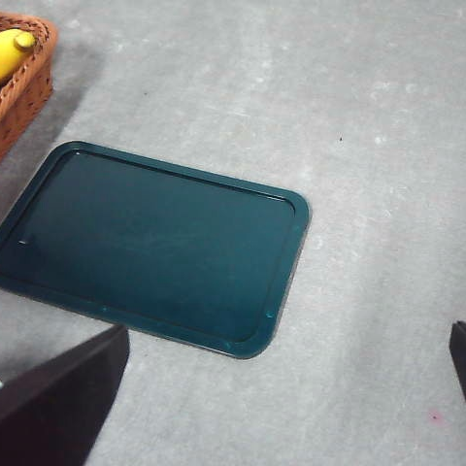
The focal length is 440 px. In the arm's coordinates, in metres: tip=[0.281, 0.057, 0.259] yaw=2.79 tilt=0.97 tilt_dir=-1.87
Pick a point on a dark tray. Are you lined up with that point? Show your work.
Dark tray: at (150, 244)
Going straight down, the gripper lands at: (308, 454)
Gap right in the image ≈ -0.140 m
Gap up in the image ≈ 0.168 m
Image right, in the arm's axes = (cos(yaw), sin(yaw)) = (cos(2.79), sin(2.79)) = (-0.939, 0.344)
Image up, in the arm's axes = (-sin(yaw), cos(yaw)) = (-0.344, -0.939)
Move = gap right × image right + gap up × image up = -0.140 × (-0.939, 0.344) + 0.168 × (-0.344, -0.939) = (0.074, -0.206) m
New position = tip + move = (0.281, 0.057) + (0.074, -0.206) = (0.355, -0.149) m
Distance to move = √(0.074² + (-0.206)²) = 0.219 m
Lined up (within 0.02 m)? 0.219 ≥ 0.02, so no
